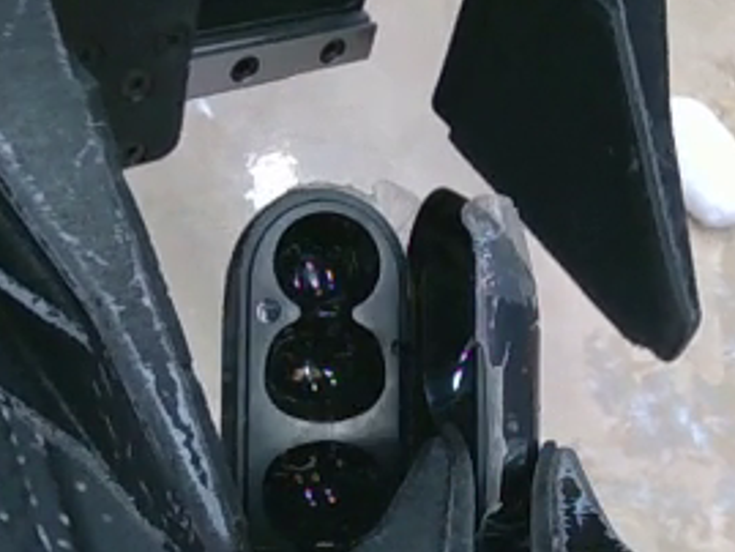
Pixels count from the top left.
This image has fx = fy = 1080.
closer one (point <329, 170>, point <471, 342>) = point <471, 342>
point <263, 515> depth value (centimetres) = 14.2
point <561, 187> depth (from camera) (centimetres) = 19.6
